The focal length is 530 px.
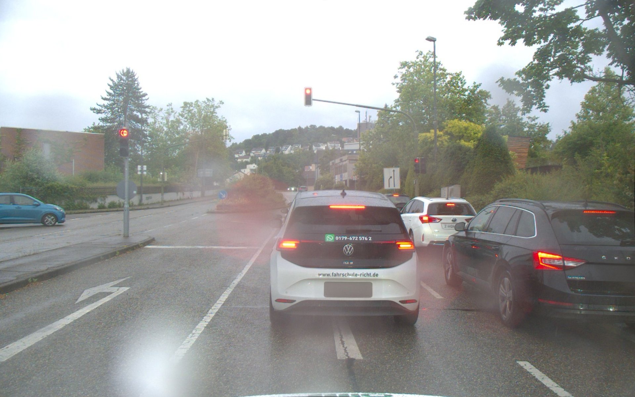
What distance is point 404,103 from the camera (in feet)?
197

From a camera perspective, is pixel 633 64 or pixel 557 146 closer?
pixel 633 64

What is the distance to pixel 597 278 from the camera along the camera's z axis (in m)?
5.47

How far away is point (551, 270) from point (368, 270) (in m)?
1.94

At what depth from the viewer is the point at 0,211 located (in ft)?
76.1

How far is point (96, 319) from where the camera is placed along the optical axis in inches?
252

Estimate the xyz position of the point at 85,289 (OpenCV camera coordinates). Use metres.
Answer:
(-3.74, 1.42, 8.42)

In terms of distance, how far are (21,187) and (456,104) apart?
39597mm

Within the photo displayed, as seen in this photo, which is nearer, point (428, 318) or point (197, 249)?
point (428, 318)

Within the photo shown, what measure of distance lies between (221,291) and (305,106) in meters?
21.8

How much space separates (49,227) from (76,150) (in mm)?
58153

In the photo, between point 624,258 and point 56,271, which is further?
point 56,271

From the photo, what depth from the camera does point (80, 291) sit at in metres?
8.22

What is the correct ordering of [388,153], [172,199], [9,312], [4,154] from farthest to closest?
[4,154]
[172,199]
[388,153]
[9,312]

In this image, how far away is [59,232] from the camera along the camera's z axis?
20.7 metres

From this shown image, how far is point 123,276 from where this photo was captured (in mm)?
9737

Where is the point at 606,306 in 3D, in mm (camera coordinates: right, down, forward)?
(2887, 1081, 5426)

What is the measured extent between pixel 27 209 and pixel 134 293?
18738 mm

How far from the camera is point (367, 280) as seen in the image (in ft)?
18.9

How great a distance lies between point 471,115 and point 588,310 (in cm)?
5346

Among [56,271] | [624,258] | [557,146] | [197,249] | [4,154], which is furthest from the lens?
[4,154]

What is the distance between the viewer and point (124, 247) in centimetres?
1350

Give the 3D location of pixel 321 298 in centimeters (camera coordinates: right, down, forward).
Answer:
(-1, 105, 573)
